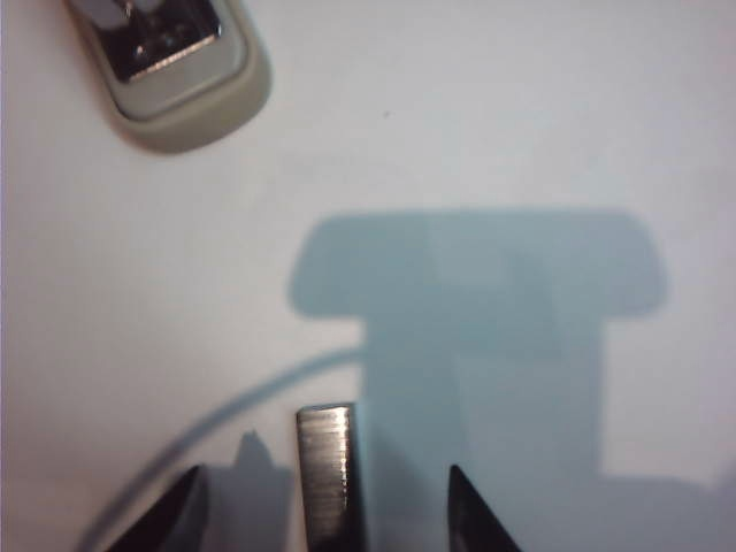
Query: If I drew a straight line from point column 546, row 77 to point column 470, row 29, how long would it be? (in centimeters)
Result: About 2.2cm.
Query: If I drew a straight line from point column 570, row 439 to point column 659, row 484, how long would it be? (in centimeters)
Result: About 2.1cm.
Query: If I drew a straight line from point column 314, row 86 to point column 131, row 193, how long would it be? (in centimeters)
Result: About 5.2cm.
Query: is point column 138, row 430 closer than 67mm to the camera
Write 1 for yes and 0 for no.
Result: 0
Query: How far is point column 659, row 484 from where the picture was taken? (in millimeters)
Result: About 117mm.
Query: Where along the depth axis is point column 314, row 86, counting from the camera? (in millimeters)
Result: About 129mm.
